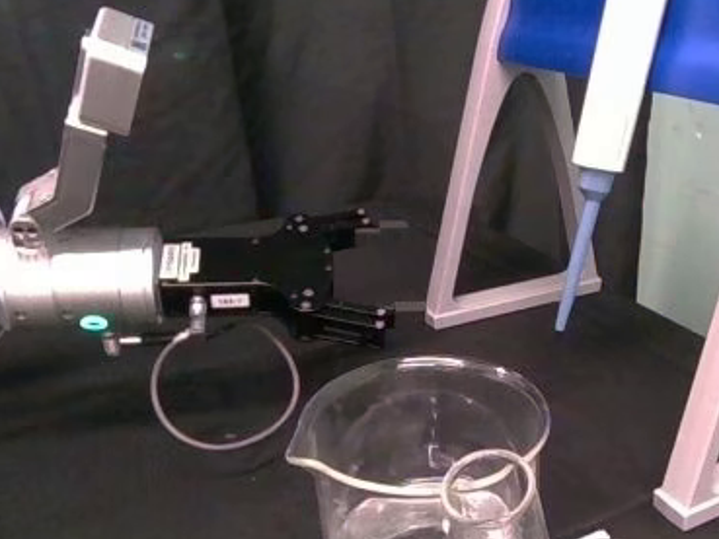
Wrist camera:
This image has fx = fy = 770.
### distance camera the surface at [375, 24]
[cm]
About 88.2 centimeters

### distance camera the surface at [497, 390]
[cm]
About 31.5 centimeters

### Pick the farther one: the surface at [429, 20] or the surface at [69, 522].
The surface at [429, 20]

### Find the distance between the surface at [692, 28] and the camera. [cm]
About 38.9 centimeters

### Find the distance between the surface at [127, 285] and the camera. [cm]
About 43.6 centimeters

